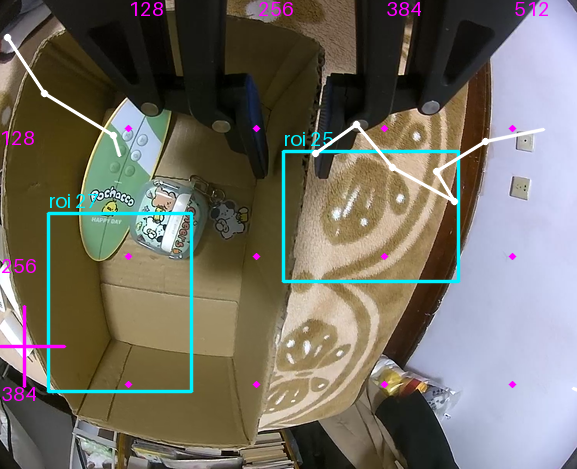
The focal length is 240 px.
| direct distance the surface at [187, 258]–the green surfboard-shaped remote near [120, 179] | 0.084 meters |
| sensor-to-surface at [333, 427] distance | 0.686 meters |
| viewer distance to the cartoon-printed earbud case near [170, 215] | 0.147 meters |
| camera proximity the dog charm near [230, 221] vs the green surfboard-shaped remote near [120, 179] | The green surfboard-shaped remote |
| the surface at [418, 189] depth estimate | 0.249 meters |
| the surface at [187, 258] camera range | 0.182 meters |
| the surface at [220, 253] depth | 0.188 meters |
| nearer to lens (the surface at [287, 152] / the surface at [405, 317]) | The surface at [287, 152] |
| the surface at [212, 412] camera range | 0.139 meters |
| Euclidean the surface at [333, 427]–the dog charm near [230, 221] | 0.934 meters |
